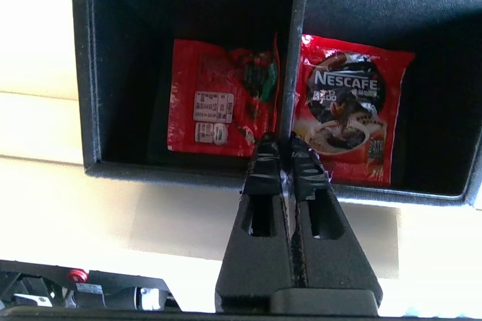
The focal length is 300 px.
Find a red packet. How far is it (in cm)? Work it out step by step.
Position in the image: (216, 99)
Edges: (219, 154), (226, 50)
Apparent span = sqrt((226 - 219)**2 + (154 - 50)**2) = 104 px
Real span ~ 5.8 cm
Depth = focal length * real span / apparent span = 300 * 5.8 / 104 = 16.7 cm
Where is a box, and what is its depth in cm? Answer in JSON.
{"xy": [93, 86], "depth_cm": 11.9}
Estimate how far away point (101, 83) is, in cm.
12.3
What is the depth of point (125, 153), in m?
0.144
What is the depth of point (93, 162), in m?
0.127
